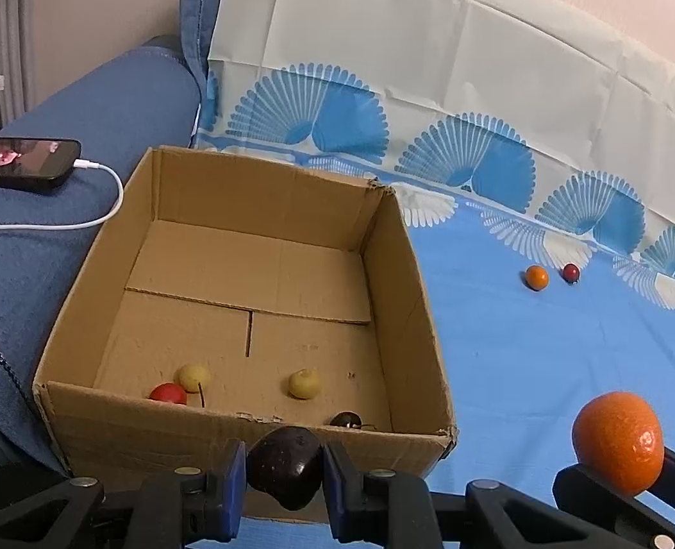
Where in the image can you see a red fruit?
(168,393)

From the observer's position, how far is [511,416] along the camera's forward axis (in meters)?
0.498

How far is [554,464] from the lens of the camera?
453 mm

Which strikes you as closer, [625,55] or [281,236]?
[281,236]

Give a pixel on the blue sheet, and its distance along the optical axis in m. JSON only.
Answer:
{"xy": [588, 356], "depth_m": 0.620}

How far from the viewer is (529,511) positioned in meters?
0.080

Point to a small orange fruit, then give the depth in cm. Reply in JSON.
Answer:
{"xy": [535, 278], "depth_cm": 70.3}

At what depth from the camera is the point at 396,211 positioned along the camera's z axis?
1.697 feet

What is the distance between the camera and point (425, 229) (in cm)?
75.0

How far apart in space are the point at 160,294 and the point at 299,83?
46.4 centimetres

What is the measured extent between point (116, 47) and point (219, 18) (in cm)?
35.3

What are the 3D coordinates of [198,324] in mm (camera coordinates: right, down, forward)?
(-137, 48, 456)

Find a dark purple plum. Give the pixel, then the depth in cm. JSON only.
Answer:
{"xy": [285, 467], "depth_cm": 12.1}

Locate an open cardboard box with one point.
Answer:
(249, 440)

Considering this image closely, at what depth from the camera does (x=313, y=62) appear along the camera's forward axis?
0.744m

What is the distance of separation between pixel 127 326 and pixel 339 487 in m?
0.380

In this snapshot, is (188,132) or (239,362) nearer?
(239,362)

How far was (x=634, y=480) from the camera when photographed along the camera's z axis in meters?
0.124

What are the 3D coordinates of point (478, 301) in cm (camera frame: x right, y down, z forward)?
(19.7, 3.4, 64.7)

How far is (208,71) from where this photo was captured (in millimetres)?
734

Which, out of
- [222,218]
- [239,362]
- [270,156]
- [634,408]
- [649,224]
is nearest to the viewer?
[634,408]

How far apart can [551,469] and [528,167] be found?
1.906ft
